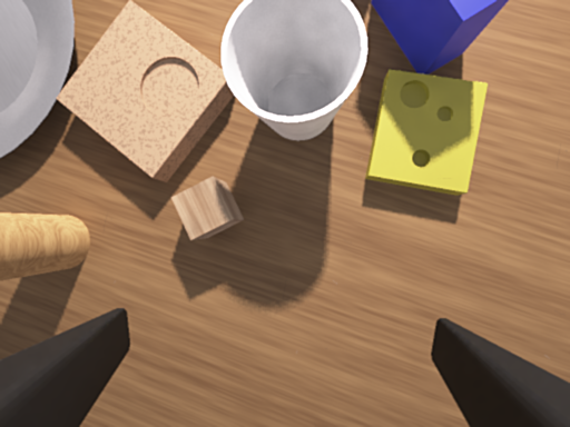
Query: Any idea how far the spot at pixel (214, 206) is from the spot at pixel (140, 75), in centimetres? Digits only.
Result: 12.4
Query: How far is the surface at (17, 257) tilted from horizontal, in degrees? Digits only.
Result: 90
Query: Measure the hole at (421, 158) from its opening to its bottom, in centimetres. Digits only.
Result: 0.8
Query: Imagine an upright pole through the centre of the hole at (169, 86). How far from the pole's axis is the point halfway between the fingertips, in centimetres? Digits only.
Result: 17.5
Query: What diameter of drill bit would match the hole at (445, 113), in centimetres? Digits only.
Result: 1.2
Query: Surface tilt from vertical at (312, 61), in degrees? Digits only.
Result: 9
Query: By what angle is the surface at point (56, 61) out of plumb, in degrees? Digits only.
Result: 69
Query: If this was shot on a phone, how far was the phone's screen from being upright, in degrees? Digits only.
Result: 84
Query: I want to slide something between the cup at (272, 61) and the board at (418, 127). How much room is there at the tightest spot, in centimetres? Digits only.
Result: 3.2
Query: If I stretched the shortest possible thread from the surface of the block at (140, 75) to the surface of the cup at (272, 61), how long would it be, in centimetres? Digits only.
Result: 2.2
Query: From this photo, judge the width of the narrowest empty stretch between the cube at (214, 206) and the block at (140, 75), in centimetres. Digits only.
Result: 2.7
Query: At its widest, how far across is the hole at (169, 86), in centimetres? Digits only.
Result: 4.9
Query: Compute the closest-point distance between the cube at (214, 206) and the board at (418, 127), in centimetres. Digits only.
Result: 10.5
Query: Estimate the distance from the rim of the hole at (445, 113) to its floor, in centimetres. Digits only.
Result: 0.4
